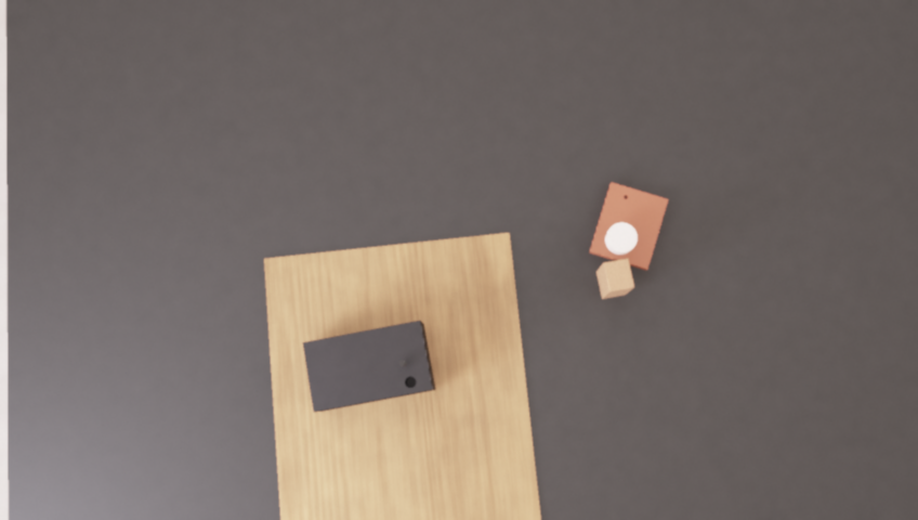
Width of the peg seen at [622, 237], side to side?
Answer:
3.2 cm
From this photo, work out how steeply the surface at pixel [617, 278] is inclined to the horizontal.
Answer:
0 deg
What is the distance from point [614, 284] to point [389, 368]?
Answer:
24.4 cm
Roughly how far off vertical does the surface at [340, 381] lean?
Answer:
90 deg
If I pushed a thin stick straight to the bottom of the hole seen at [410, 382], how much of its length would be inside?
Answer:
1.9 cm
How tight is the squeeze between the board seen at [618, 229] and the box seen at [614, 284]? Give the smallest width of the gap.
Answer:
0.6 cm
